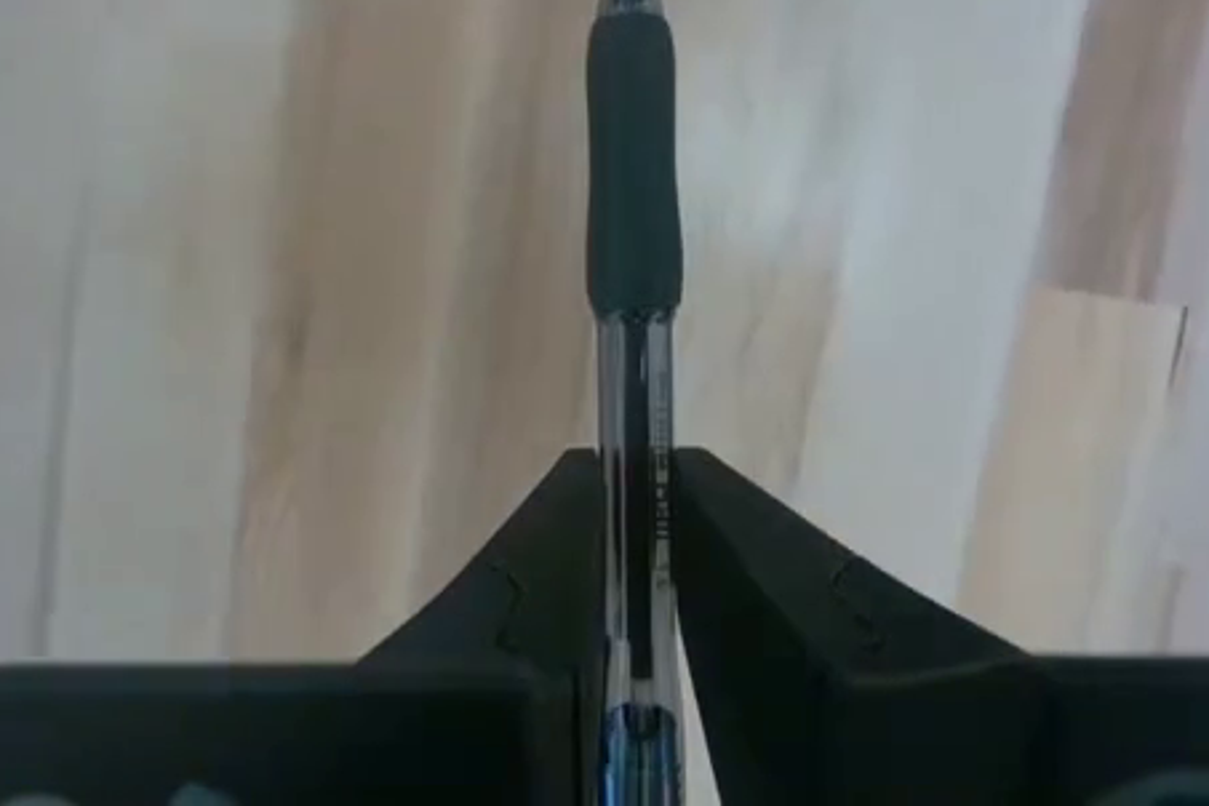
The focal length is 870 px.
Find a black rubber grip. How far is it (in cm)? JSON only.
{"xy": [636, 273], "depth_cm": 9.8}
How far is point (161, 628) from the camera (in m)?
0.212
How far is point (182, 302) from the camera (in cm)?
20.2
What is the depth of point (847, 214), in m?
0.198
